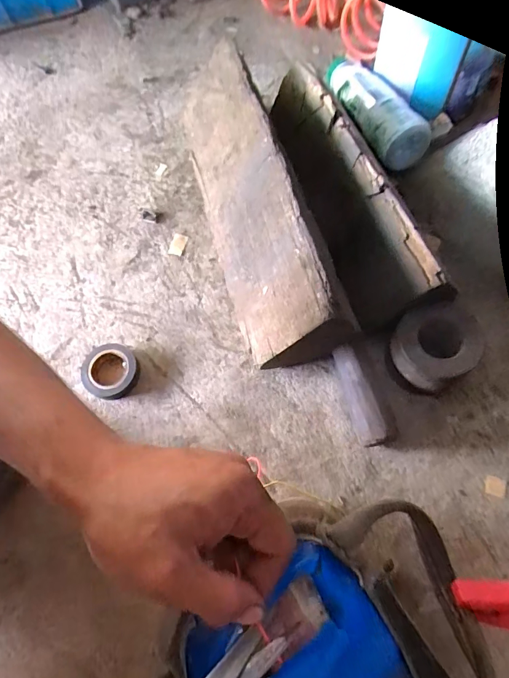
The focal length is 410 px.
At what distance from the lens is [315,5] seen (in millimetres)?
767

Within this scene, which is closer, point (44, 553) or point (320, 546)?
point (320, 546)

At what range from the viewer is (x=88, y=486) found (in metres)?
0.199

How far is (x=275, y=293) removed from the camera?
42.2 centimetres

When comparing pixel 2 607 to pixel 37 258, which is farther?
pixel 37 258

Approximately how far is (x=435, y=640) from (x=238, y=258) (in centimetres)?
40.7

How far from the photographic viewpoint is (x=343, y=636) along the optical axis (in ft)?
0.744

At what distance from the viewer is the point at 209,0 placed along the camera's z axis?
963 millimetres

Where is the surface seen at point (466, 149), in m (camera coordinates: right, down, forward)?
(0.248, -0.222, 0.485)

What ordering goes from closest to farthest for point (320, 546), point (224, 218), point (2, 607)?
point (320, 546) < point (2, 607) < point (224, 218)

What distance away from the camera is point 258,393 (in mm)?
447

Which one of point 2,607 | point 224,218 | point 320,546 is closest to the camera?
point 320,546

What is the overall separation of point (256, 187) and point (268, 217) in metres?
0.051

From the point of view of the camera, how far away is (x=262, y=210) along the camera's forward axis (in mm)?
439

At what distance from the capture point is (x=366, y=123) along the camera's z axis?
56.7 centimetres

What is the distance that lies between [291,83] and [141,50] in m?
0.369

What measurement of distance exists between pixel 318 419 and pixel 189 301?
20.5cm

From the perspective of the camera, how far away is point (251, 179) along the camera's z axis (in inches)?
18.45

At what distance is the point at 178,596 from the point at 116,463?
0.068 m

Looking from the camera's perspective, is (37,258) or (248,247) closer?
(248,247)

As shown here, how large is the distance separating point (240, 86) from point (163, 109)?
23.4cm

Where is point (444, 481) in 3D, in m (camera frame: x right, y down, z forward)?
(0.188, 0.141, 0.409)

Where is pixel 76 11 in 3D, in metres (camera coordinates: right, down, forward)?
(-0.318, -0.585, 0.740)
